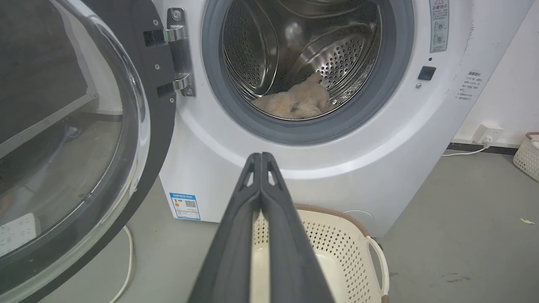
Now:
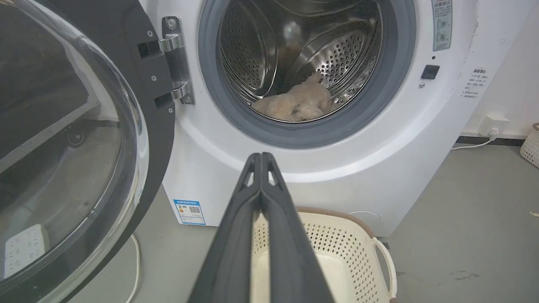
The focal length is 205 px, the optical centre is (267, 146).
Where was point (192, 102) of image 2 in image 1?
[193, 95]
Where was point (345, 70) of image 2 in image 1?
[344, 72]
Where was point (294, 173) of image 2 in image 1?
[291, 169]
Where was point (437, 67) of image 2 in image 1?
[433, 68]
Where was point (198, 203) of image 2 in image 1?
[194, 197]
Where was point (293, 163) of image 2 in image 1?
[290, 160]
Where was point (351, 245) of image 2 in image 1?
[345, 244]
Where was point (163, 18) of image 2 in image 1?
[169, 9]
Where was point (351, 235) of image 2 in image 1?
[345, 234]
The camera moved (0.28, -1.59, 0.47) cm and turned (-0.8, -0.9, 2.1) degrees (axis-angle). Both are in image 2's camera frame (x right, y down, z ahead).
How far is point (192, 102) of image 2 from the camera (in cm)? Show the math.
In image 1: (193, 95)
Lens distortion: small
Corrected for the turn = (193, 95) rotated by (0.8, 0.9, -2.1) degrees = (195, 95)
Shift in y = 95 - 102 = -7 px, too small to triangulate
Depth by eye ≈ 38.3 cm
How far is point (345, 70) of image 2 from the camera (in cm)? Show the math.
In image 1: (344, 72)
Lens distortion: small
Corrected for the turn = (344, 72) rotated by (0.8, 0.9, -2.1) degrees = (345, 65)
Shift in y = 65 - 70 = -5 px, too small to triangulate
Depth by eye ≈ 68.3 cm
